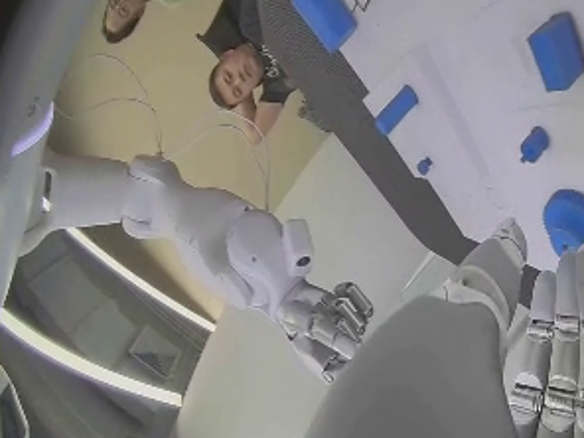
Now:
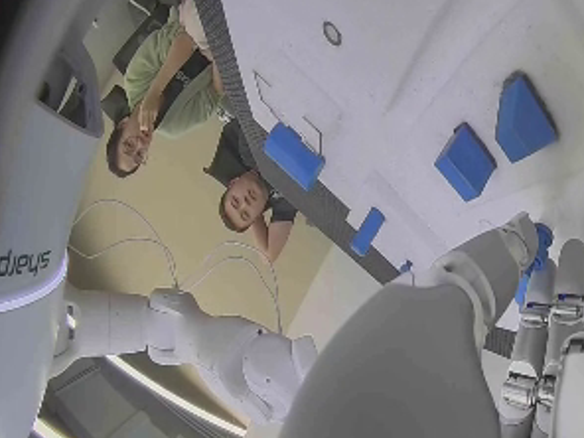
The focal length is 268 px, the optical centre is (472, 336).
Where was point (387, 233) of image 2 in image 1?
[415, 121]
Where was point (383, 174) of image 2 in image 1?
[434, 49]
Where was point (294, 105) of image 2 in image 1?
out of view
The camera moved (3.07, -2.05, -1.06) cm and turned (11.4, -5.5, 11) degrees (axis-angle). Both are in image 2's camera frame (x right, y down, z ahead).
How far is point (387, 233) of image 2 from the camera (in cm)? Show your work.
Match in image 1: (415, 121)
Lens distortion: too large to triangulate
Estimated depth ≈ 26.6 cm
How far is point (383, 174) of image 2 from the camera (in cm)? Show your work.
Match in image 1: (434, 49)
Lens distortion: too large to triangulate
Estimated depth ≈ 18.5 cm
